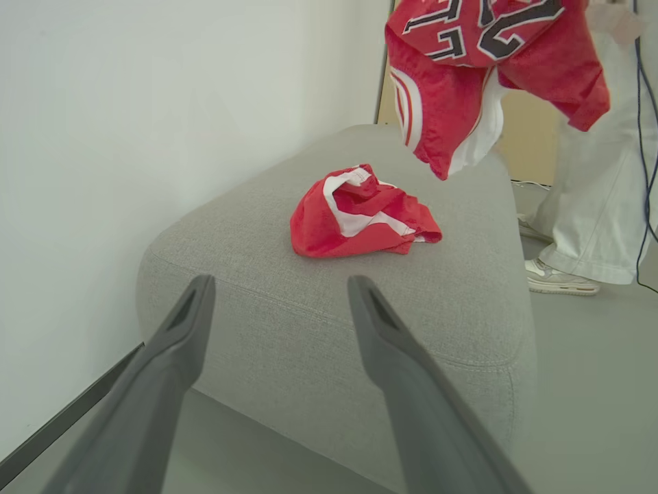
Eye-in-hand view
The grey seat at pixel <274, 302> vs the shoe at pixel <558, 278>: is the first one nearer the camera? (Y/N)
Y
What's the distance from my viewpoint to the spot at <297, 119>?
roughly 97.2cm
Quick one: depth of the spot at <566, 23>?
roughly 19.8cm
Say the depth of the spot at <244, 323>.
roughly 39.9cm
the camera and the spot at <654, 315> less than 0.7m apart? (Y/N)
N
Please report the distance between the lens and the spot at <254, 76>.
roughly 72.7cm
